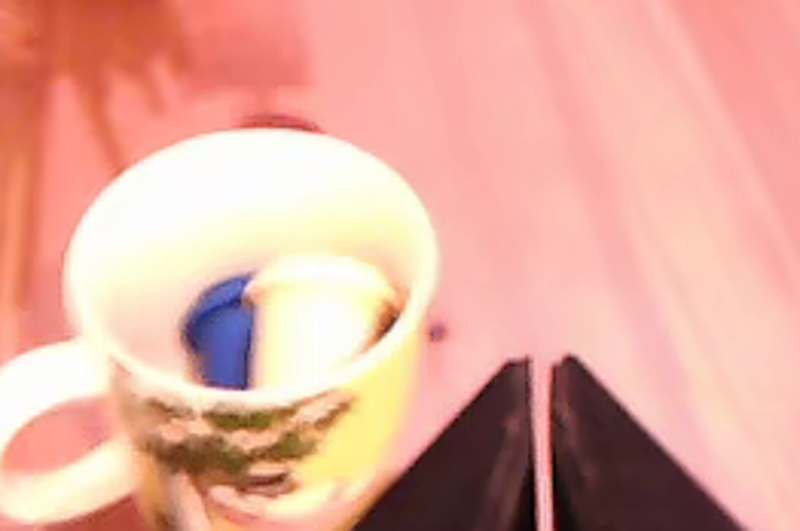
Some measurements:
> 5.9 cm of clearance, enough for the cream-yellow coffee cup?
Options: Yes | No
No
